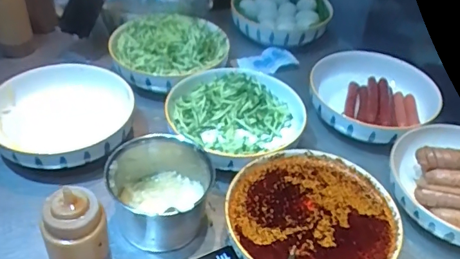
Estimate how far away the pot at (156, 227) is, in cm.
65.0
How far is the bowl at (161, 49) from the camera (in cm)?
93.1
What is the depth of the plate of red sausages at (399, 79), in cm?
88.1
